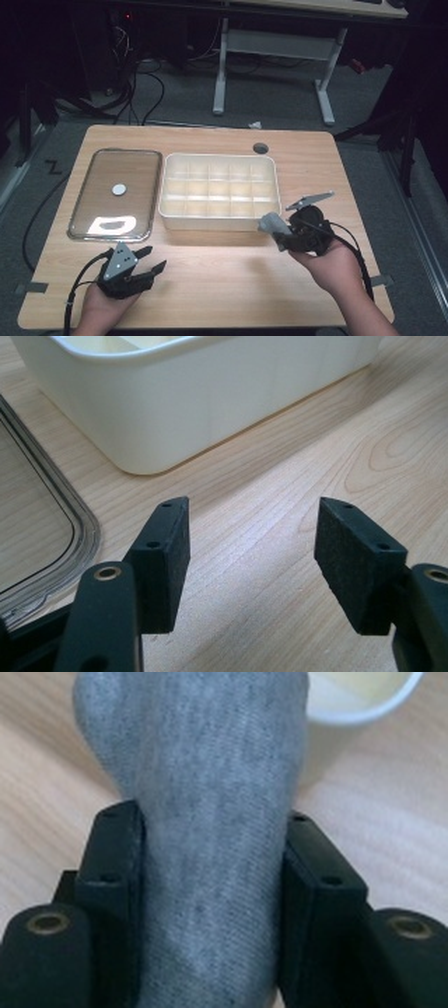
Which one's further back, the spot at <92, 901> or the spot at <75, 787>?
The spot at <75, 787> is more distant.
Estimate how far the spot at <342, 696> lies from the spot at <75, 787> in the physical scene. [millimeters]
Straight line: 125 mm.
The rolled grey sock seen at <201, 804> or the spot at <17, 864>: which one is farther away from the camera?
The spot at <17, 864>, it's more distant.
